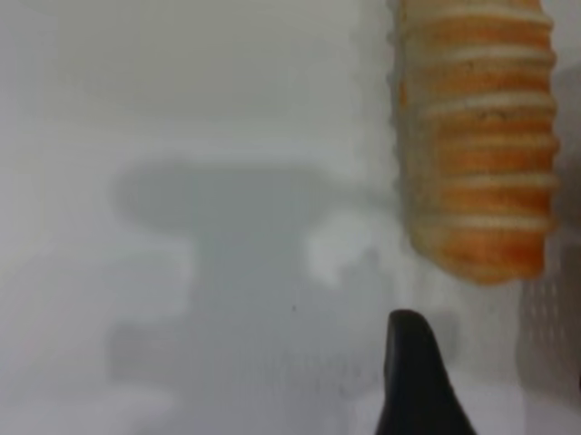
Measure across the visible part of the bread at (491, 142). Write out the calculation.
Actual size ≈ 6.6 cm
Edge pixels: (398, 142), (557, 142)
Apparent size = 557 − 398 = 159 px
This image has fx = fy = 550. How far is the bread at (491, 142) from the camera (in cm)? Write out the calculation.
Distance from the camera = focal length × actual size ÷ apparent size = 550 × 6.6 ÷ 159 = 22.8 cm
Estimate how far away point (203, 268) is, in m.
0.243
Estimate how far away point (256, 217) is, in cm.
24.8
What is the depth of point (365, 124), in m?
0.256
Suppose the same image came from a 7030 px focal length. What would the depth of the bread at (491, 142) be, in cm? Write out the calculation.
Distance from the camera = focal length × actual size ÷ apparent size = 7030 × 6.6 ÷ 159 = 291.8 cm
